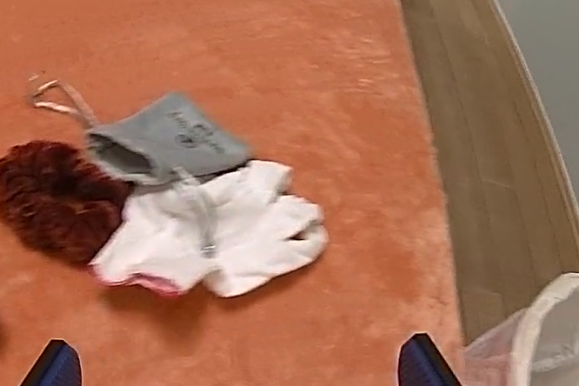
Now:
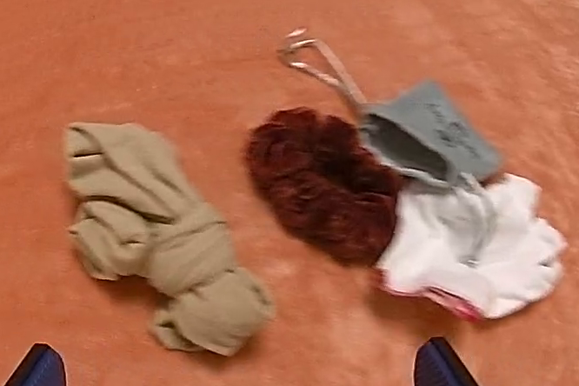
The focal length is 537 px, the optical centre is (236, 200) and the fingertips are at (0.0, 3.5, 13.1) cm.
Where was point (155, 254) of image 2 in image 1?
out of view
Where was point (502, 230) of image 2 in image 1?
[232, 214]
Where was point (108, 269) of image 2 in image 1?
out of view
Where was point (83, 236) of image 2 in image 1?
out of view
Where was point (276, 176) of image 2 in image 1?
[3, 200]
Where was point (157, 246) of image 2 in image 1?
out of view
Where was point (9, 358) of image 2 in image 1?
out of view
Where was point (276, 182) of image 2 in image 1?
[5, 205]
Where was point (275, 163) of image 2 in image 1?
[2, 190]
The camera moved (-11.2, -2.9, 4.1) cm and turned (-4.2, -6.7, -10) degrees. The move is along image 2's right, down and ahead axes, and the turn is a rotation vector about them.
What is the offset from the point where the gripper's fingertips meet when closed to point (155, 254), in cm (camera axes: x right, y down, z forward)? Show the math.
Same point in image 1: out of view, so can't triangulate
Depth ≈ 21.0 cm
Right of the camera = (x - centre x) * depth / focal length = (155 - 236) * 21.0 / 537 = -3.2 cm
Down from the camera = (y - centre y) * depth / focal length = (254 - 200) * 21.0 / 537 = 2.1 cm
From the fingertips = (right, down, depth) - fingertips = (-3.2, 2.1, 21.0) - (0.0, 3.5, 13.1) = (-3.2, -1.4, 7.9) cm
Would the fingertips close on that exact spot? no
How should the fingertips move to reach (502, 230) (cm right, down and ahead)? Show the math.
Same point in image 1: (232, 214)
Lens distortion: too large to triangulate
Depth ≈ 27.5 cm
Right of the camera ≈ 15.0 cm
Down from the camera ≈ 1.7 cm
From the fingertips = (right, down, depth) - fingertips = (15.0, 1.7, 27.5) - (0.0, 3.5, 13.1) = (15.0, -1.8, 14.4) cm
Would the fingertips close on that exact spot? no
